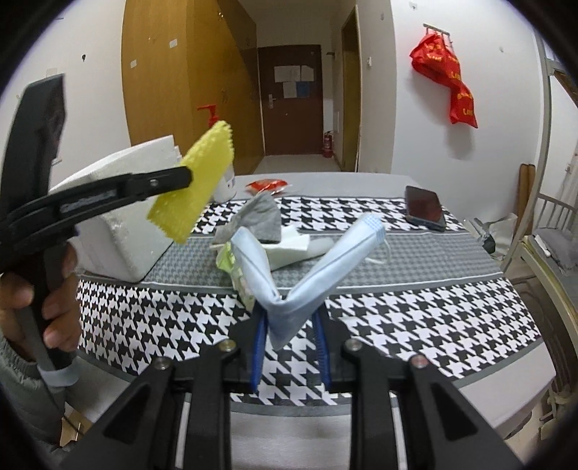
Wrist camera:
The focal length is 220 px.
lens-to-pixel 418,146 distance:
1.106 m
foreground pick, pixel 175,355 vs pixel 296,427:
Pixel 296,427
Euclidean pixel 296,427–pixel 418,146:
1.471 m
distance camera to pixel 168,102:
1.090 m
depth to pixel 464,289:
0.209 m
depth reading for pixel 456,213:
1.333 m
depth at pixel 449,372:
0.135 m
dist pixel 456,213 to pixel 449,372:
1.696 m
